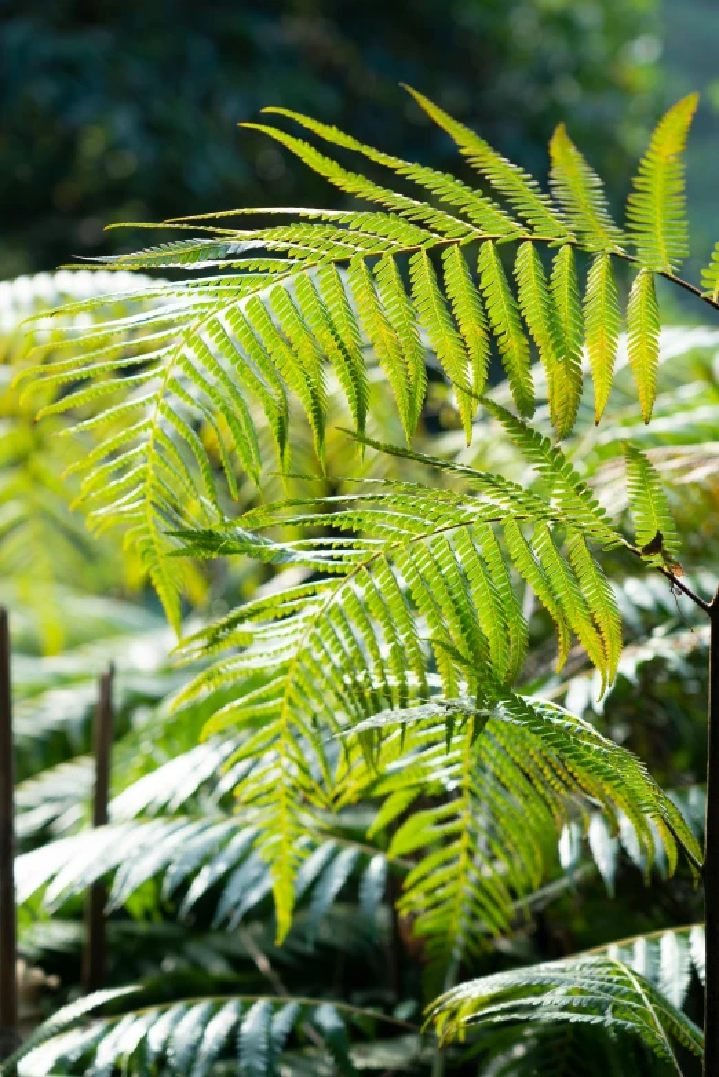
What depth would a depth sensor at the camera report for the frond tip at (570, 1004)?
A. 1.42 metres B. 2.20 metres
A

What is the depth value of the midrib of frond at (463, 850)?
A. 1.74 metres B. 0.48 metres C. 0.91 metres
A

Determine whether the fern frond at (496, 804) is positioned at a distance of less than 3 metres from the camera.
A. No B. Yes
B

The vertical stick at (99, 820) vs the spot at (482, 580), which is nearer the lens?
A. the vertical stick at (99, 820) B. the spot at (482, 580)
B

